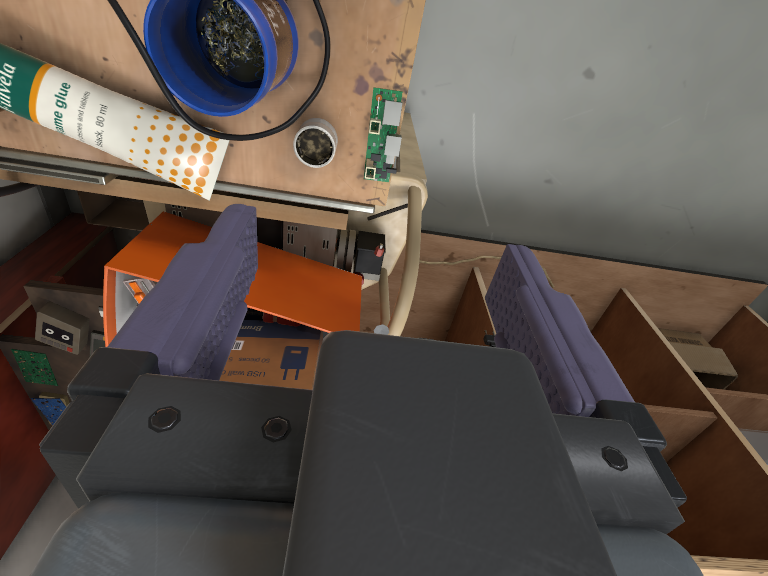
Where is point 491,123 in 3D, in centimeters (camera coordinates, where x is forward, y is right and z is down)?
(92.4, 25.0, -38.3)

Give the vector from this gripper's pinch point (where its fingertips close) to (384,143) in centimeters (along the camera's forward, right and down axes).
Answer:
(12.0, 0.2, -8.8)

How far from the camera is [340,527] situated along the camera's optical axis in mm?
36

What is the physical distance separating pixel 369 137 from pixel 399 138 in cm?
2.1

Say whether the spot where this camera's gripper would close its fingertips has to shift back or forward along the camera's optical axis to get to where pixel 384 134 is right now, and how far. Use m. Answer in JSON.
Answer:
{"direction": "forward", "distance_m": 0.116}

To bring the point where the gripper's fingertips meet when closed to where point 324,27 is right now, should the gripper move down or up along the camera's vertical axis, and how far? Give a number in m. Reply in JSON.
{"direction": "up", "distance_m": 0.141}

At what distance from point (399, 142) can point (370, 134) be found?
0.069 ft

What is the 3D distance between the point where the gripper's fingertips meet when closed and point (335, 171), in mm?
156

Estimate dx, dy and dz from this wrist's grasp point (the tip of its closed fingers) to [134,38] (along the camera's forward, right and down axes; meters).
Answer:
(0.019, -0.110, -0.098)

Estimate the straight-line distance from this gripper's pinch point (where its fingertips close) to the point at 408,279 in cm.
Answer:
35.1

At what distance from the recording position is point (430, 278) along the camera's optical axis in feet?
3.85

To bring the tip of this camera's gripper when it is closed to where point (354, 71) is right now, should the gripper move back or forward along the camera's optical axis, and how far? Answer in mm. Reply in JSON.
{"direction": "forward", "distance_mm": 94}

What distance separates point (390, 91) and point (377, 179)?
0.06 metres

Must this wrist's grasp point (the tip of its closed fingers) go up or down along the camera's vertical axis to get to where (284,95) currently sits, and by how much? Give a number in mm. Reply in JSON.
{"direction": "up", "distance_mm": 113}

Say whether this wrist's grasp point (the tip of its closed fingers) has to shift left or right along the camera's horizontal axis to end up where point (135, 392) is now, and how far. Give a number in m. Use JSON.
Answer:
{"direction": "left", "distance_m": 0.040}

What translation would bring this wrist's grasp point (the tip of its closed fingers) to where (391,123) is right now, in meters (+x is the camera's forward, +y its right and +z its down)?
(0.110, 0.007, -0.098)

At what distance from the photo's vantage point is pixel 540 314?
0.399 ft

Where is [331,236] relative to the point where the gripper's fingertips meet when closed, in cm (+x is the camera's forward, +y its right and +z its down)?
(36.8, -6.8, -5.5)

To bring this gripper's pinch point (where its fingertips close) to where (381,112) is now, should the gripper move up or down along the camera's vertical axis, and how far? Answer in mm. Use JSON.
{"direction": "up", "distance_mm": 104}

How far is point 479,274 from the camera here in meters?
1.12
